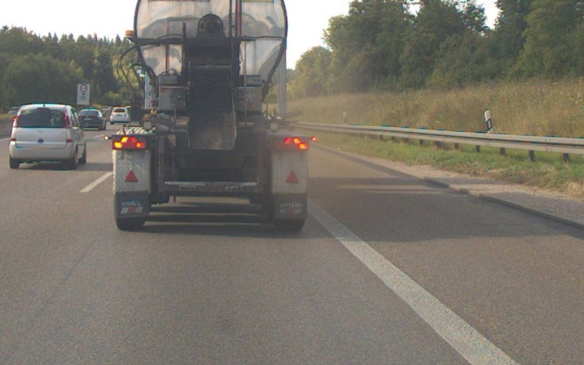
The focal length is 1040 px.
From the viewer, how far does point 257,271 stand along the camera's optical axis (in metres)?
9.89

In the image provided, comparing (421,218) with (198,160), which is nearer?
(198,160)

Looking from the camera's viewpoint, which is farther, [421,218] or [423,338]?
[421,218]

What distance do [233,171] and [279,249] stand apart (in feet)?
5.24

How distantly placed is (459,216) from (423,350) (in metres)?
8.63

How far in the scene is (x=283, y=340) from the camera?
701cm

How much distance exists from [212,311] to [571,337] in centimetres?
256

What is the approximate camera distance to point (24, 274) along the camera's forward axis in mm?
9433

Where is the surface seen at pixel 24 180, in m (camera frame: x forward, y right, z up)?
(21.75, -5.69, 0.03)

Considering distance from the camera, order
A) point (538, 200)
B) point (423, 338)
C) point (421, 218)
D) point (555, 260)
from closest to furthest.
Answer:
1. point (423, 338)
2. point (555, 260)
3. point (421, 218)
4. point (538, 200)

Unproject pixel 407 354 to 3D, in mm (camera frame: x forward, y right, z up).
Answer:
(6800, 732, -1040)

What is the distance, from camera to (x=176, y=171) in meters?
12.6

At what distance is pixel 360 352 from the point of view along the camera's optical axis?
670 centimetres

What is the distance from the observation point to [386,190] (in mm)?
20020

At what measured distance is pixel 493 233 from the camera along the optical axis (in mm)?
13388

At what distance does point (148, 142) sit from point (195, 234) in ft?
3.99

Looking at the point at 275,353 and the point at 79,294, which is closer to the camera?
the point at 275,353

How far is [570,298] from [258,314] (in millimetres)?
2716

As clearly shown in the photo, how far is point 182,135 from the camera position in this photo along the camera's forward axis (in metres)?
12.5

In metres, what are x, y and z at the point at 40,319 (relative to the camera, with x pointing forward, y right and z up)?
(7.53, -1.84, -0.96)

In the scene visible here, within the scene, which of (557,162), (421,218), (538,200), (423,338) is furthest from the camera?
(557,162)

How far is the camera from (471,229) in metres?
13.7

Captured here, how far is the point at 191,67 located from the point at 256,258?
10.1 feet
